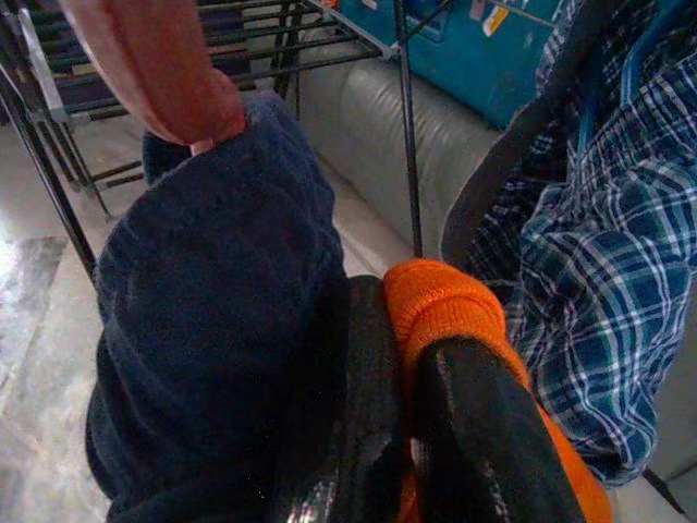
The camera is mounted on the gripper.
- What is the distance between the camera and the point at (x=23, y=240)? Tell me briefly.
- The depth is 38.2 inches.
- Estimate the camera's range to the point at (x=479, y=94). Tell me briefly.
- Close to 28.9 inches.
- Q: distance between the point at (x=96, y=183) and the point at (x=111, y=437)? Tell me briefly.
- It comes to 46.3 inches.
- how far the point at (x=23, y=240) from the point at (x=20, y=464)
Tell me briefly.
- Approximately 20.0 inches.
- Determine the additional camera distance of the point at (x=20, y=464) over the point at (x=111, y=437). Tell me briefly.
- 23.8 inches, approximately.
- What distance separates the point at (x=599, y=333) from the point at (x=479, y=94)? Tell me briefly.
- Looks like 25.2 inches.
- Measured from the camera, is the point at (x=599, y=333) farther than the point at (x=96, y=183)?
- no
